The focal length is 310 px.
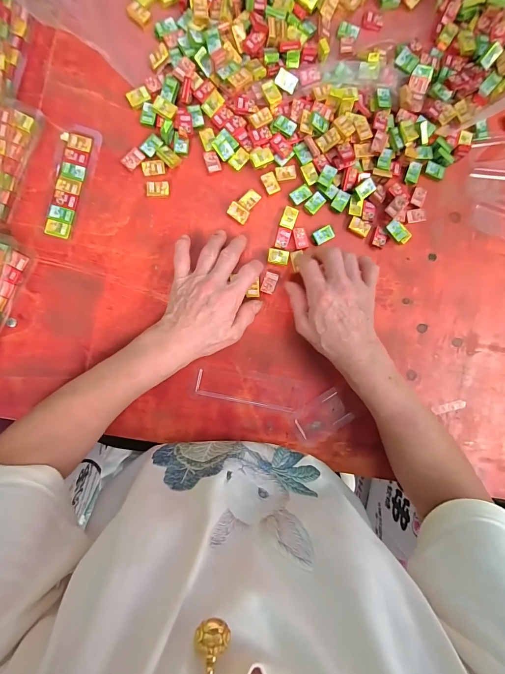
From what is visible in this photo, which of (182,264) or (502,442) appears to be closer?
(182,264)

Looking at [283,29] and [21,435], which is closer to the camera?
[21,435]

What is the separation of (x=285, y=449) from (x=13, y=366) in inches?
12.81

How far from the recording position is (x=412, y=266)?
0.412 meters

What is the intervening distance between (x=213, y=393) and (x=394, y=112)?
415 mm

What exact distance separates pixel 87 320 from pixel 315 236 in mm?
292

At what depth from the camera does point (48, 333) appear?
365mm

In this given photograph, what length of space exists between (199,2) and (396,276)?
401mm

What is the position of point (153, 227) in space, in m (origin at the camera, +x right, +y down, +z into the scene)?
(-0.120, -0.132, 0.378)

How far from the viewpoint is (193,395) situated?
37.5 cm

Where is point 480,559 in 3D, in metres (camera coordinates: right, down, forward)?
(0.181, 0.176, 0.249)

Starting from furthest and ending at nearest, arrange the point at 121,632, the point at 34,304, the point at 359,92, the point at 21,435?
the point at 359,92 > the point at 34,304 > the point at 21,435 > the point at 121,632

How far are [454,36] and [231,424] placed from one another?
567 mm

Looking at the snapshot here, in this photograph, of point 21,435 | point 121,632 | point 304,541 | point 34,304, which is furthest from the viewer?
point 34,304

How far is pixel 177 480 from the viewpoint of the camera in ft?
0.974

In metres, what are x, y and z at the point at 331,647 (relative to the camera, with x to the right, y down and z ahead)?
(0.045, 0.175, 0.177)

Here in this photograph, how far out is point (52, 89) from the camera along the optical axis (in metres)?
0.369

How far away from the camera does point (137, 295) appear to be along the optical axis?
0.376 m

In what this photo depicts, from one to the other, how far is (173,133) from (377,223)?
0.274m

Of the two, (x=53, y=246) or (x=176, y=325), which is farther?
(x=53, y=246)

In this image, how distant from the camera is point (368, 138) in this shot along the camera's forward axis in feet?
1.248

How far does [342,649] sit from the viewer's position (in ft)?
0.581

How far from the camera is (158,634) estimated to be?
0.167 meters
